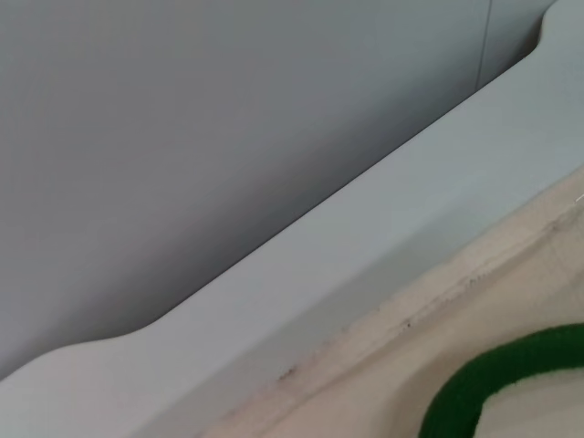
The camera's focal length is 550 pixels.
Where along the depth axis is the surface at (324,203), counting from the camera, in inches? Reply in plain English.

Maybe 12.2 inches.

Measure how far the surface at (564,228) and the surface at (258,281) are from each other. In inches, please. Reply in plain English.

Roughly 5.7 inches in a straight line.

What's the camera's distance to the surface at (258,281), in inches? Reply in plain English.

That's 11.3 inches.

